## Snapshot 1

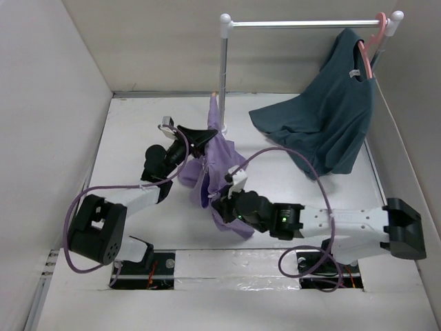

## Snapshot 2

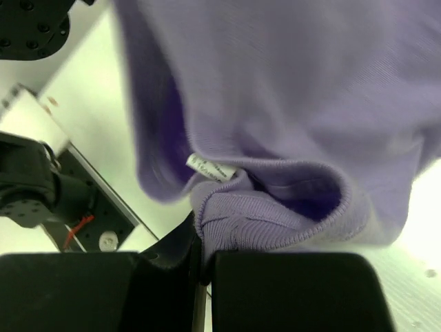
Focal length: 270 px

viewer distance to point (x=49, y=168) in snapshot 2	309 millimetres
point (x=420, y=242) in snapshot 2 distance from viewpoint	253 millimetres
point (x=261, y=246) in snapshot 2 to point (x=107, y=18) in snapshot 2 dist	578 millimetres
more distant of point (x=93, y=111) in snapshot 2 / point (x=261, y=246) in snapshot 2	Point (x=93, y=111) in snapshot 2
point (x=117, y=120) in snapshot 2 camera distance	428 millimetres
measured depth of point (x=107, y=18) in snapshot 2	513 millimetres
